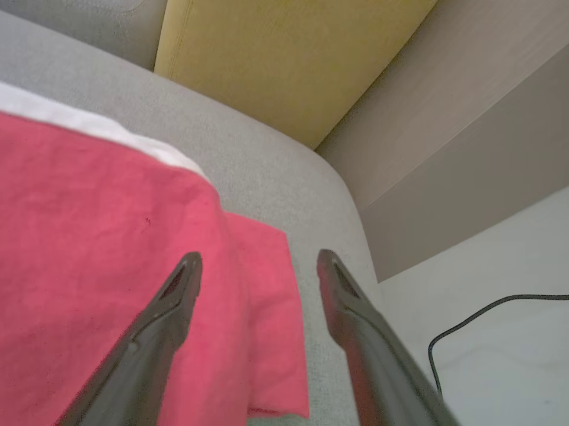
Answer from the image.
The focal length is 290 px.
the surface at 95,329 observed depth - 0.13 meters
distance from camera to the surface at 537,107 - 0.33 meters
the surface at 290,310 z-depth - 0.20 meters
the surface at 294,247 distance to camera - 0.29 meters
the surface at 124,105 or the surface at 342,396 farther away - the surface at 124,105
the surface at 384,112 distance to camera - 0.47 meters
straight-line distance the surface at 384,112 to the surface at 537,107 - 0.18 meters
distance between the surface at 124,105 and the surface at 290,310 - 0.24 meters
